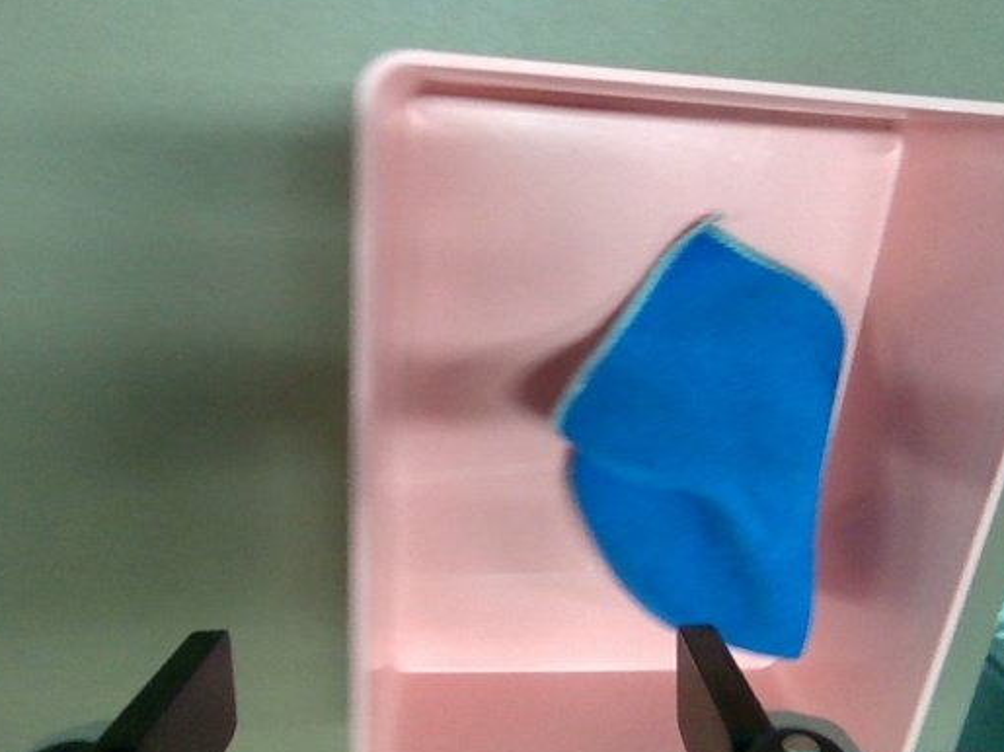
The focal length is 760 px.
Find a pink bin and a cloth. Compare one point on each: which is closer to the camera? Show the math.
Pink bin: at (466, 538), depth: about 38.3 cm
Cloth: at (718, 449), depth: about 30.6 cm
Comparison: 30.6 < 38.3
Closer: cloth
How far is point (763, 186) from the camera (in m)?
0.335
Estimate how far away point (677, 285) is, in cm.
33.8
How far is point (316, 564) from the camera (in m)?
0.382
